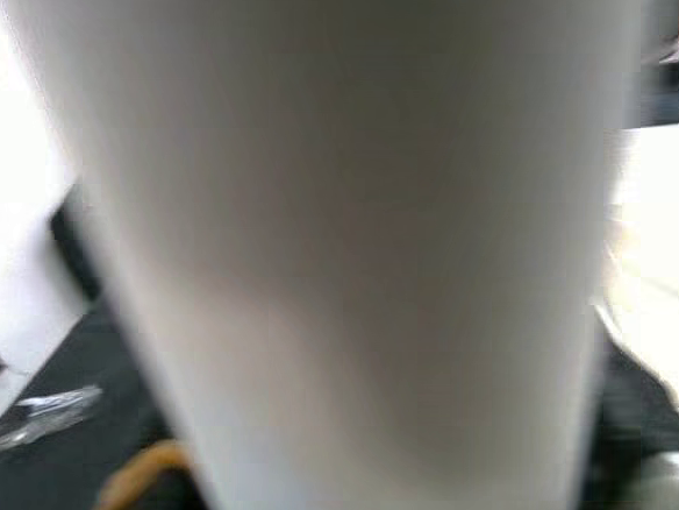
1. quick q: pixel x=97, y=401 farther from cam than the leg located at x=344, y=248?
yes
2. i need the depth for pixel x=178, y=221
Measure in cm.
5 centimetres
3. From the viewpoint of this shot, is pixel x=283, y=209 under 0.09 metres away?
yes
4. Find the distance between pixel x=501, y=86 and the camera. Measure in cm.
4 centimetres
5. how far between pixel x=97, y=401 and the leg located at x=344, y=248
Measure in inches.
14 inches
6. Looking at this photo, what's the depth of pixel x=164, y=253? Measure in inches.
2 inches
